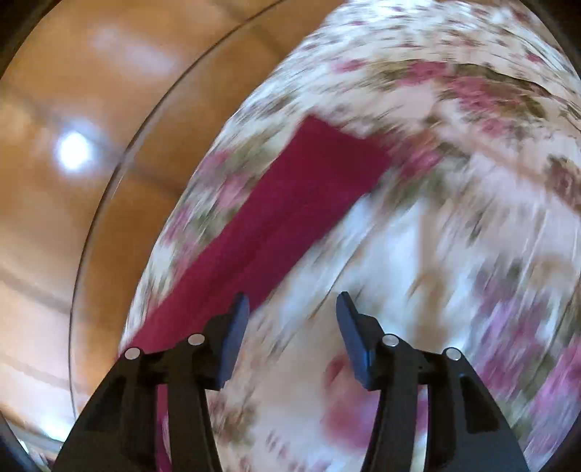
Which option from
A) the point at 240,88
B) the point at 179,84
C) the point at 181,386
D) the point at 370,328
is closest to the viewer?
the point at 181,386

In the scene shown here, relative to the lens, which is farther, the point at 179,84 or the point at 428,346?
the point at 179,84

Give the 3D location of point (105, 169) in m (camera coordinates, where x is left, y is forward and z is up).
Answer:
(0.335, 0.283, 0.133)

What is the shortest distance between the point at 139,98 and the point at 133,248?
0.979 feet

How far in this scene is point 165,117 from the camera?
313 mm

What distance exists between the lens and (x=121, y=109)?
25.2 cm

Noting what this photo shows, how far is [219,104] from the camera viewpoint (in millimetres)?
360

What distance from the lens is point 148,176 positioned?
13.60 inches

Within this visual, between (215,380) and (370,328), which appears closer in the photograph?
(215,380)

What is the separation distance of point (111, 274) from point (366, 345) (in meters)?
0.510

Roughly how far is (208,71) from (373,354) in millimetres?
478

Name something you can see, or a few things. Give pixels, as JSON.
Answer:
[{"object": "bedspread", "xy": [454, 254]}]

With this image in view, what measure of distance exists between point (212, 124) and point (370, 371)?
0.451 m

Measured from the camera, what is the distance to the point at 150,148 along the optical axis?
0.323 meters

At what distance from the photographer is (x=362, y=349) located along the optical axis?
2.91 inches

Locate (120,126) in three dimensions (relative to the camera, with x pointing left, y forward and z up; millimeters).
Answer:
(300, 266, 205)

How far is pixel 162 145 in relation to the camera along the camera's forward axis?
13.18 inches

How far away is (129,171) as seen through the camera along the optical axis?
1.039ft
